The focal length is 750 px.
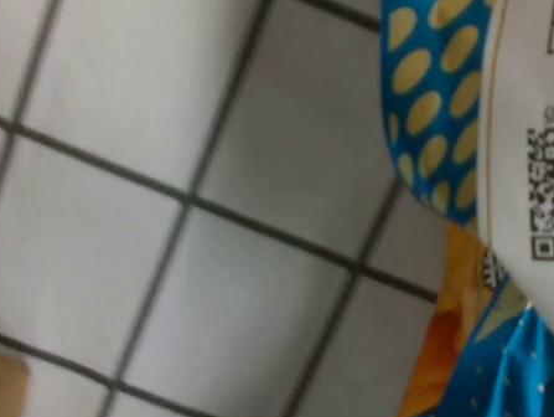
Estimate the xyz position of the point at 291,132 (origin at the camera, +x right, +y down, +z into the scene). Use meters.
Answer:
(0.003, -0.017, 0.163)

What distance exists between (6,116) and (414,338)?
0.340 ft

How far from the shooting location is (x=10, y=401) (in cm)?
17.8

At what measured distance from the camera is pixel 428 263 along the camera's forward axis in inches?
6.49

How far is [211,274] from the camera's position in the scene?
172mm

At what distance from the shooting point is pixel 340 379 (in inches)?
6.83

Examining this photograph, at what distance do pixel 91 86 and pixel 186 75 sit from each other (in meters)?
0.021

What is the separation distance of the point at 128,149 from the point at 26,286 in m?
0.042

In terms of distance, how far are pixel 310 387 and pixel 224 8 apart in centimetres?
8.8

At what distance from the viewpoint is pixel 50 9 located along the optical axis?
164 millimetres

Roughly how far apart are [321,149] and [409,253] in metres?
0.030

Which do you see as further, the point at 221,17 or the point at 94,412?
the point at 94,412

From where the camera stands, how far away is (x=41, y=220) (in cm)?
17.5

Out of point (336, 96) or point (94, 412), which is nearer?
point (336, 96)

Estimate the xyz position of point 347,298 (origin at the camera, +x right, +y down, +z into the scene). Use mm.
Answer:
(16, 21, 169)

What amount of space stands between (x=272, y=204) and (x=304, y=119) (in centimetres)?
2.0

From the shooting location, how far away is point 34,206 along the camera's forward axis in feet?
0.572

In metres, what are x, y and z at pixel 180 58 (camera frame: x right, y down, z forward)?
(-0.020, -0.032, 0.163)

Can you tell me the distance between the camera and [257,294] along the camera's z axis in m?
0.172

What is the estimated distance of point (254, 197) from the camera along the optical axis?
167 mm
